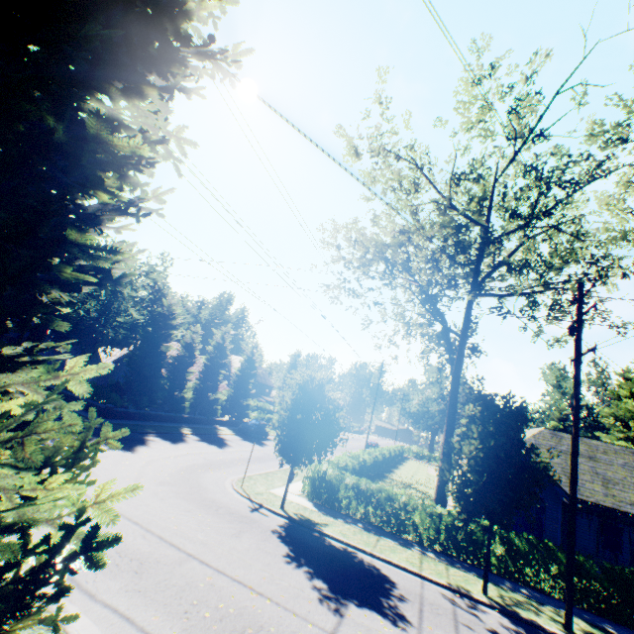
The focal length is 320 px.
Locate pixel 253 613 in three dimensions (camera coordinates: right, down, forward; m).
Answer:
(-1.41, 6.56, 7.01)

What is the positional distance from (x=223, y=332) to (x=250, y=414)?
38.2 ft

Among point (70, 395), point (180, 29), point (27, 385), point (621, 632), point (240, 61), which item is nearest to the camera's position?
point (27, 385)

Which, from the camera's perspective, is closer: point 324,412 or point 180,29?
point 180,29

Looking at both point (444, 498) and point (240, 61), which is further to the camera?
point (444, 498)

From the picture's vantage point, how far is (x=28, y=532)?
8.51 feet

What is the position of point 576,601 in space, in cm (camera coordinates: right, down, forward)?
(972, 1069, 1190)

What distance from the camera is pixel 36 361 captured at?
2.81m

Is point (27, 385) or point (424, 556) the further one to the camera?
point (424, 556)

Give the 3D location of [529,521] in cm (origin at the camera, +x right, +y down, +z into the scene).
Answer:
(766, 737, 1142)

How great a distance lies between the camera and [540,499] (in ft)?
80.8

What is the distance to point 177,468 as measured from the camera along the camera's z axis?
15.9 m

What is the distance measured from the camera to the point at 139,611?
6.20m

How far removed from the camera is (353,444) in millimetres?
58562

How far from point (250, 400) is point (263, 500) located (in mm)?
28227

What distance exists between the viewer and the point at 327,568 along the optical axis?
9961 mm

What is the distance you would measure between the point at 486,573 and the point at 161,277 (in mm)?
30996

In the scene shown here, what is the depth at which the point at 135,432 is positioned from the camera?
21047mm

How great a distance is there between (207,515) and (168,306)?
20522mm

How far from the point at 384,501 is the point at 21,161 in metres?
16.9

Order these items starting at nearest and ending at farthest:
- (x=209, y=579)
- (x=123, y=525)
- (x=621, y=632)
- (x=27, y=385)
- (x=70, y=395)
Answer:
(x=27, y=385)
(x=209, y=579)
(x=123, y=525)
(x=621, y=632)
(x=70, y=395)

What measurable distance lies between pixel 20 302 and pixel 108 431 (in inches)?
71.7

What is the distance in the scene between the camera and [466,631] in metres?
8.56
